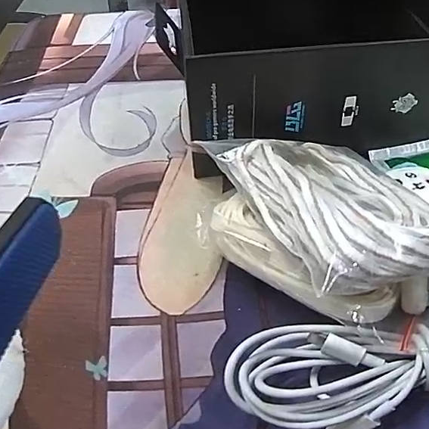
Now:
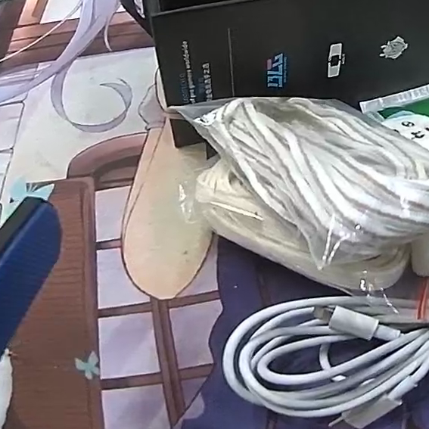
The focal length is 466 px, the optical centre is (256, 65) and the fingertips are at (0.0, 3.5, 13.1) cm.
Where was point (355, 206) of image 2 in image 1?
[355, 245]
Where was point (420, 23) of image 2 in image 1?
out of view
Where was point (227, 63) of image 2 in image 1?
[250, 106]
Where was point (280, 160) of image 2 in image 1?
[291, 199]
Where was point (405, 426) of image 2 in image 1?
out of view
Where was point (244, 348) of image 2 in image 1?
[244, 364]
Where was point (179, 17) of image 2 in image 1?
[210, 61]
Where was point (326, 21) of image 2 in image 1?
[344, 74]
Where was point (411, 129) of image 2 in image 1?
[413, 179]
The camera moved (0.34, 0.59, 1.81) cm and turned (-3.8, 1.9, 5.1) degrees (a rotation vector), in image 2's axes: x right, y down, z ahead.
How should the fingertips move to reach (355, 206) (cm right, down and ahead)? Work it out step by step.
In image 1: (355, 245)
Lens distortion: too large to triangulate
Depth by eye ≈ 12.3 cm
Right of the camera ≈ 2.8 cm
Down from the camera ≈ 3.9 cm
From the fingertips = (right, down, depth) - fingertips = (2.8, 3.9, 12.3) - (0.0, 3.5, 13.1) = (2.8, 0.4, -0.8) cm
Is that point where the fingertips would close? maybe
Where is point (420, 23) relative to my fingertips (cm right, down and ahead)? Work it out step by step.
In image 1: out of view, so can't triangulate
Depth by eye ≈ 21.3 cm
Right of the camera ≈ 7.8 cm
Down from the camera ≈ -2.1 cm
From the fingertips = (right, down, depth) - fingertips = (7.8, -2.1, 21.3) - (0.0, 3.5, 13.1) = (7.8, -5.6, 8.2) cm
Is that point where the fingertips would close? no
